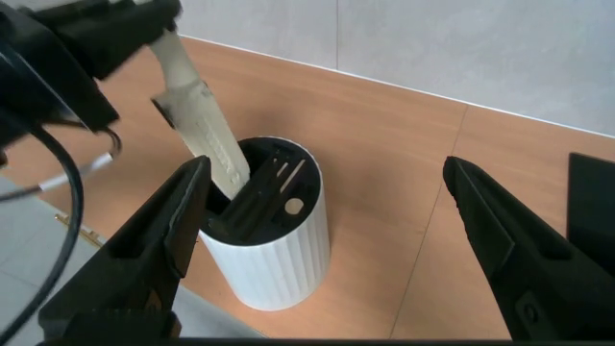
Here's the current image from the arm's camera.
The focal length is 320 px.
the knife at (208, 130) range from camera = 30.1 centimeters.
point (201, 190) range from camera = 11.6 centimeters.
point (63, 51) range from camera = 17.4 centimeters.
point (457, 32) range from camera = 57.0 centimeters.
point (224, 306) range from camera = 44.0 centimeters.
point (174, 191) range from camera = 10.4 centimeters.
